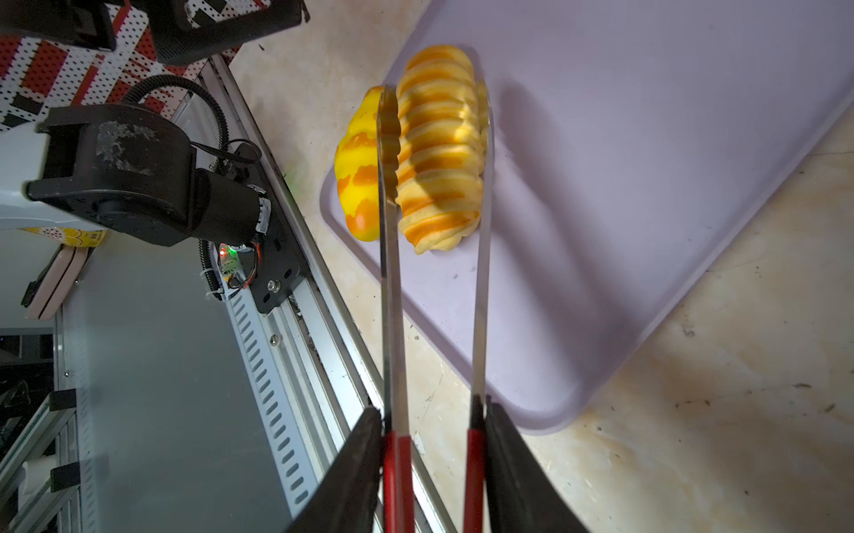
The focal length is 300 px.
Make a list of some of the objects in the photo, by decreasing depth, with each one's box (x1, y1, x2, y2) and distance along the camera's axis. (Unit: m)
1. yellow toy food: [334, 87, 382, 241]; 0.231 m
2. light purple tray: [387, 0, 854, 433]; 0.181 m

